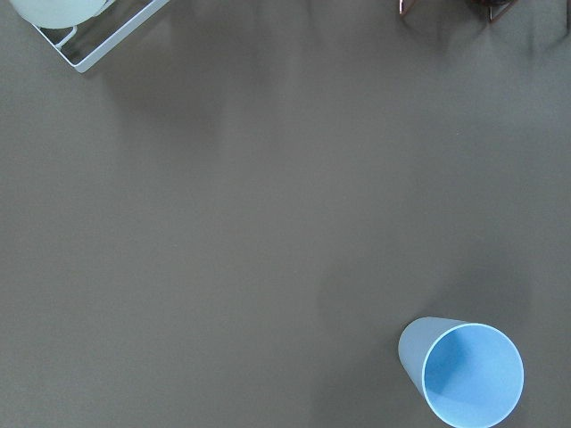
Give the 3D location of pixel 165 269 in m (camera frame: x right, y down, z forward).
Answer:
(-0.107, 0.047, 0.369)

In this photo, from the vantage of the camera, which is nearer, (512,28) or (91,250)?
(91,250)

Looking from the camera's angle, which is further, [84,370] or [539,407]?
[539,407]

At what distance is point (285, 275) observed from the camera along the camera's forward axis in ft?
1.235

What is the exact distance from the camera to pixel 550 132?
1.324 ft

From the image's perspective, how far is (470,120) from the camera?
1.307 feet

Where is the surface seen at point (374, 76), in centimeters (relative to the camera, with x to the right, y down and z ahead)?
(8.4, -13.3, 39.4)

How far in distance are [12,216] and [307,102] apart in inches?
11.06

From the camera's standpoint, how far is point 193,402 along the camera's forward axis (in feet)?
1.193

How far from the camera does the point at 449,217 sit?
1.284 ft

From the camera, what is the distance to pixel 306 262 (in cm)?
37.9

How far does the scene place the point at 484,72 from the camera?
0.402 meters

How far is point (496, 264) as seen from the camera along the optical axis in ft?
1.286

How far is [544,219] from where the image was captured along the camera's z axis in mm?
398

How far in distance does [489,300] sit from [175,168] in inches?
12.44

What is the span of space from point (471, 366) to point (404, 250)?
11.3cm

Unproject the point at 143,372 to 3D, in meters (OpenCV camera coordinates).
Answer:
(-0.125, 0.136, 0.362)

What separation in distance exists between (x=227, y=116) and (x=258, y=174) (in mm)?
61

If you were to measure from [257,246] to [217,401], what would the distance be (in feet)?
0.461

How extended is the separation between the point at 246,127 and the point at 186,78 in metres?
0.072
